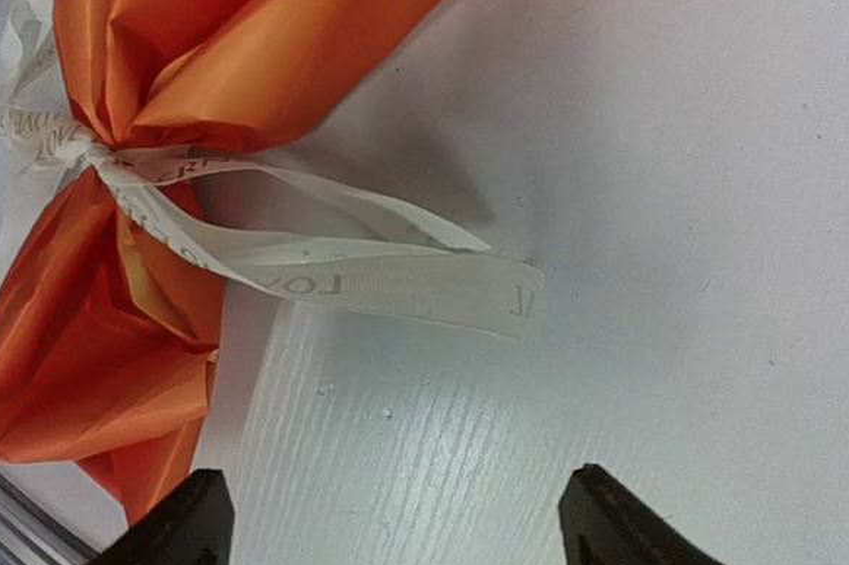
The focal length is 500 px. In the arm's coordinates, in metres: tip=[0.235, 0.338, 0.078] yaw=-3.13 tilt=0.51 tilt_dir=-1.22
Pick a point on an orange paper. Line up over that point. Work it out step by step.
Orange paper: at (222, 6)
Spot straight below the gripper: (445, 388)
Error right in the picture ≈ -0.062 m
Error up in the picture ≈ 0.126 m
Picture right, in the arm's axes = (cos(yaw), sin(yaw)) = (cos(-3.13), sin(-3.13)) = (-1.000, -0.012)
Picture up, in the arm's axes = (-sin(yaw), cos(yaw)) = (0.012, -1.000)
Move = error right * picture right + error up * picture up = -0.062 * (-1.000, -0.012) + 0.126 * (0.012, -1.000) = (0.064, -0.125) m
New position = tip + move = (0.235, 0.338) + (0.064, -0.125) = (0.299, 0.213) m
Distance to move = sqrt(0.064^2 + (-0.125)^2) = 0.140 m
Already lined up (within 0.02 m)? 0.140 >= 0.02, so no
